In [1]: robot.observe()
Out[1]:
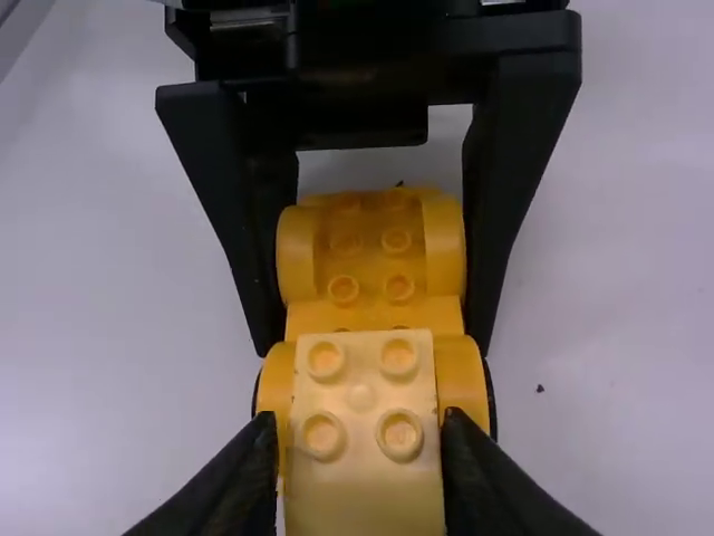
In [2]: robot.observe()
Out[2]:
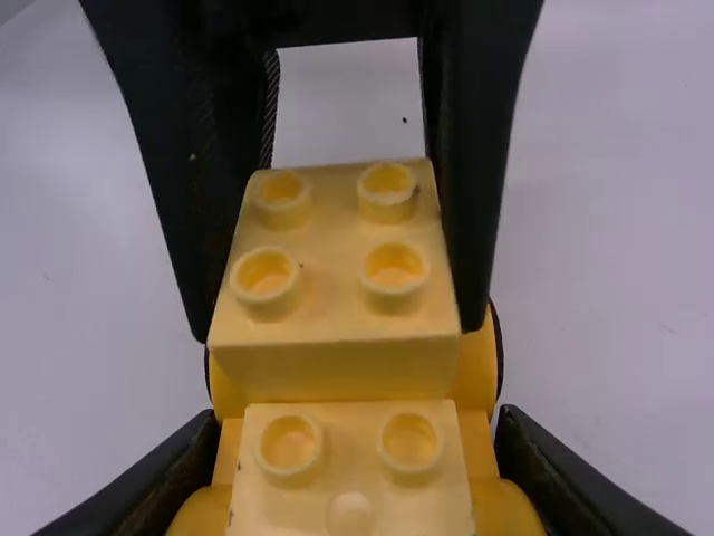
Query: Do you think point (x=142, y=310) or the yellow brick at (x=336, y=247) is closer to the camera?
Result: the yellow brick at (x=336, y=247)
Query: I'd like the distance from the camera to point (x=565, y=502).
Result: 64 millimeters
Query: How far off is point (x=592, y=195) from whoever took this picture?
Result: 159 millimeters
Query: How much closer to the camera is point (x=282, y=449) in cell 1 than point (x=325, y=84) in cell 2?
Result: 131 millimeters
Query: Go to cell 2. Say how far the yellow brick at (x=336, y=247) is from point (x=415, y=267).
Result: 12 millimeters
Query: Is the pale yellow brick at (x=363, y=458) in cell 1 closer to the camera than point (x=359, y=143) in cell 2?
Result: yep
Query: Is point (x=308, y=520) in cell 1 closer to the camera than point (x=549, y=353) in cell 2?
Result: yep
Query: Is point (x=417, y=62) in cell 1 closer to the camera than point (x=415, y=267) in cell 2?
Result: nope
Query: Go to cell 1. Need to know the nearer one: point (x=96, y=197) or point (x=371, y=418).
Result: point (x=371, y=418)
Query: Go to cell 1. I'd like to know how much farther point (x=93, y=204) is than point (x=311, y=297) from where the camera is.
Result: 67 millimeters
